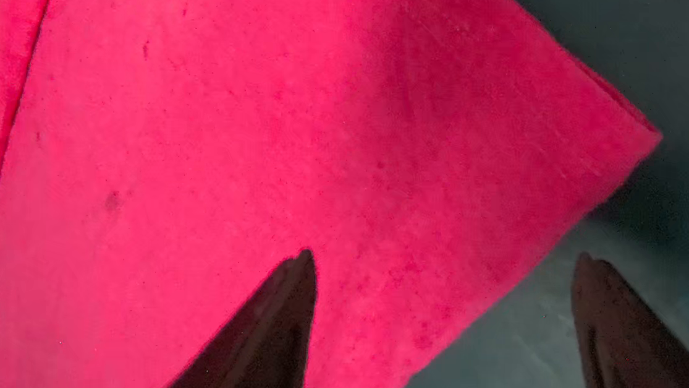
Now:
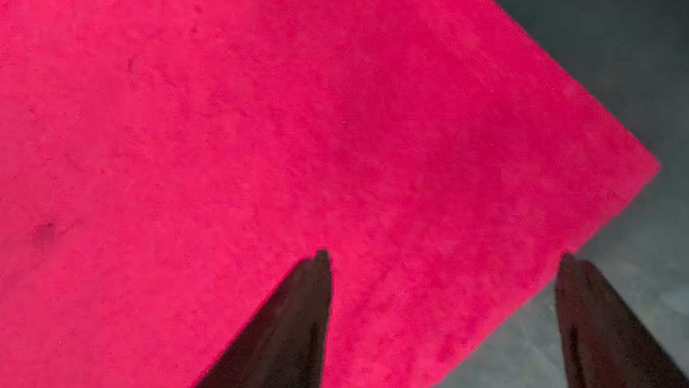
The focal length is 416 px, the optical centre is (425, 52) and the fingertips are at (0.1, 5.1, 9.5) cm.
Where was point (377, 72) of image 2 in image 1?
[336, 41]
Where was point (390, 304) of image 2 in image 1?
[368, 285]
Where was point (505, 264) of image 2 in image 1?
[476, 252]
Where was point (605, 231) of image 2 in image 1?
[594, 218]
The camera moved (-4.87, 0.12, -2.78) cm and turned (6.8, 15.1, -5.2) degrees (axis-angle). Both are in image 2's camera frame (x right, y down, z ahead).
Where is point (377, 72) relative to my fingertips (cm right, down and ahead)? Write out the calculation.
Match in image 1: (336, 41)
Lens distortion: small
With the camera's turn undone = (336, 41) rotated by (-6.8, -15.1, 5.2) degrees = (210, 78)
Disparity in x = 210 - 377 = -167 px
Pixels from centre = 210 - 425 = -215 px
Depth = (focal length * move right - pixels from centre * move ahead) / disparity = (416 * (-4.87) - (-215) * (-2.78)) / (-167) = (-2025.92 - 597.7) / (-167) = -2623.62 / (-167) = 15.7 cm
Right of the camera = (x - centre x) * depth / focal length = (377 - 425) * 15.7 / 416 = -1.8 cm
Down from the camera = (y - centre y) * depth / focal length = (72 - 52) * 15.7 / 416 = 0.8 cm
Offset = (right, down, depth) - fingertips = (-1.8, 0.8, 15.7) - (0.1, 5.1, 9.5) = (-1.9, -4.3, 6.2) cm
Would closing now pinch that exact spot? no
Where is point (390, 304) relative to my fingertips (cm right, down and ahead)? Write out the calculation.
Match in image 1: (368, 285)
Lens distortion: small
With the camera's turn undone = (368, 285) rotated by (-6.8, -15.1, 5.2) degrees = (211, 367)
Disparity in x = 211 - 390 = -179 px
Pixels from centre = 211 - 425 = -214 px
Depth = (focal length * move right - pixels from centre * move ahead) / disparity = (416 * (-4.87) - (-214) * (-2.78)) / (-179) = (-2025.92 - 594.92) / (-179) = -2620.84 / (-179) = 14.6 cm
Right of the camera ~ -1.2 cm
Down from the camera ~ 8.3 cm
Offset = (right, down, depth) - fingertips = (-1.2, 8.3, 14.6) - (0.1, 5.1, 9.5) = (-1.3, 3.2, 5.1) cm
Would closing now pinch that exact spot? no
